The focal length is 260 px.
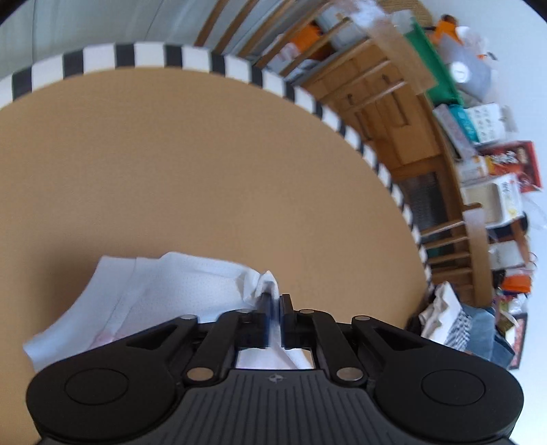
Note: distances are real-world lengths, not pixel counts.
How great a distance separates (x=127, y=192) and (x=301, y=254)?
0.158m

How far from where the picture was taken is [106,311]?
0.119 metres

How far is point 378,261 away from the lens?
0.328 m

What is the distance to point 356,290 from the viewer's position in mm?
285

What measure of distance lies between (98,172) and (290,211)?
16.5cm

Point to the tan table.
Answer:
(204, 164)

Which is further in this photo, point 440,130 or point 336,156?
point 440,130

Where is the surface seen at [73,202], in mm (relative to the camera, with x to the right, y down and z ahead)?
(-125, -22, 122)

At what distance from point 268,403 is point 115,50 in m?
0.252

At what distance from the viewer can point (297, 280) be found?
229 mm

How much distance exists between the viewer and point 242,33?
87.3 centimetres

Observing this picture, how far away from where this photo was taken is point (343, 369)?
62 mm

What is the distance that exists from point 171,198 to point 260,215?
0.252ft

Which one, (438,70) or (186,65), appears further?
(438,70)

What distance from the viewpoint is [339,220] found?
0.283 meters

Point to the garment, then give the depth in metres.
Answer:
(161,291), 0.137 metres

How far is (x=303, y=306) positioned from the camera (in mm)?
229

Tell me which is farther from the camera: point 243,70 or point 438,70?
point 438,70

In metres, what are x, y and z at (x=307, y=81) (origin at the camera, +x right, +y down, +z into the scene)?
(0.119, -0.570, 0.799)
